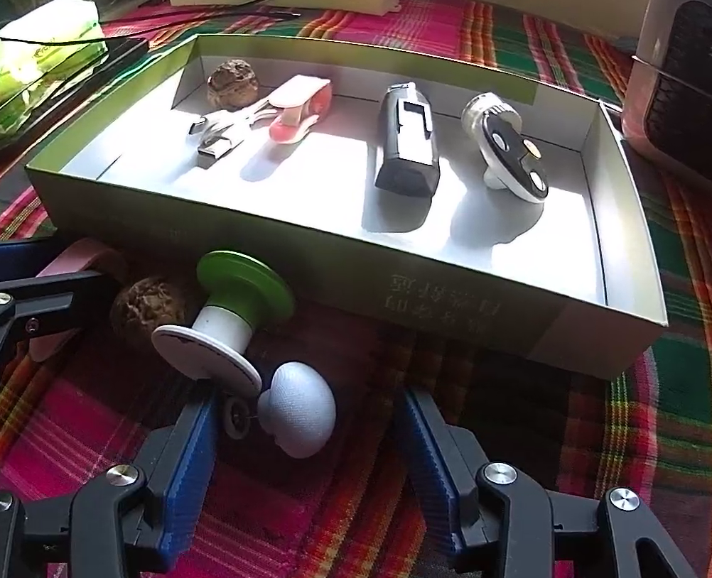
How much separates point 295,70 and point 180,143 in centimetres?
8.1

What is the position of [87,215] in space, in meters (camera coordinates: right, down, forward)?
(-0.105, -0.029, 0.148)

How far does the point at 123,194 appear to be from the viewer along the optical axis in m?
0.132

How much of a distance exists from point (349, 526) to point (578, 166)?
20.8 cm

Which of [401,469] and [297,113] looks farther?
[297,113]

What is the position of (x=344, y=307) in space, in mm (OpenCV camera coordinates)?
(-4, 6, 145)

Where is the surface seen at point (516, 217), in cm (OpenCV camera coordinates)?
(7.1, -3.1, 18.2)

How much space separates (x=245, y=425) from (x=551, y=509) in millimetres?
85

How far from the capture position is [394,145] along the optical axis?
177 mm

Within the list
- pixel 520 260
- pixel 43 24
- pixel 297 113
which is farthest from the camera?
pixel 43 24

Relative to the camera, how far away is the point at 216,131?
0.197 m

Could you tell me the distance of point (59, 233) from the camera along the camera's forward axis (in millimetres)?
163

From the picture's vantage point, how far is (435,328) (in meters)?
0.139

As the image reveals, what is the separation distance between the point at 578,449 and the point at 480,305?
0.059 m

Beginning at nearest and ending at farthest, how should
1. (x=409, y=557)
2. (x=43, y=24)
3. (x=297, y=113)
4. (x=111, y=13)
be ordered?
(x=409, y=557)
(x=297, y=113)
(x=43, y=24)
(x=111, y=13)

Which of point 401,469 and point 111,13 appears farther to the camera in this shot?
point 111,13

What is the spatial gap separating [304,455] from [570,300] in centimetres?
8.4

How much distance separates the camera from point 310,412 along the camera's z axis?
0.106 meters

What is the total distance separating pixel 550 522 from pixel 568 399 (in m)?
0.076

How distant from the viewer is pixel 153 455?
0.264 feet

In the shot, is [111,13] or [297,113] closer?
[297,113]

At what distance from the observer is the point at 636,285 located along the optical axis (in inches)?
5.23

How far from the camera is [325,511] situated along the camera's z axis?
0.358ft
